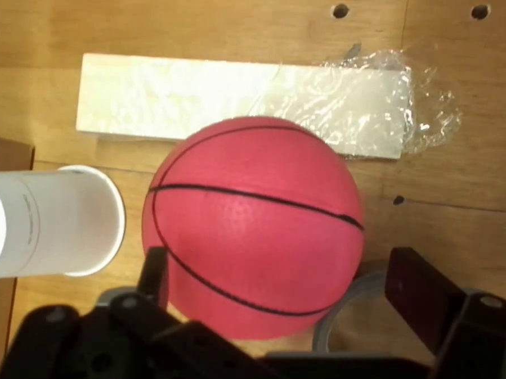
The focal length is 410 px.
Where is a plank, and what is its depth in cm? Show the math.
Location: (151, 97)
Edges: (79, 87), (406, 115)
Apparent size = sqrt((406 - 79)^2 + (115 - 87)^2) = 328 px
Real size: about 21.2 cm
Depth = focal length * real size / apparent size = 410 * 21.2 / 328 = 26.5 cm
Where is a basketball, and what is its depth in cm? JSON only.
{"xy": [253, 210], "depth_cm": 16.1}
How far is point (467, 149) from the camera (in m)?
0.250
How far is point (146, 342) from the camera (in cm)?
9.7
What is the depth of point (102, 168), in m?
0.325
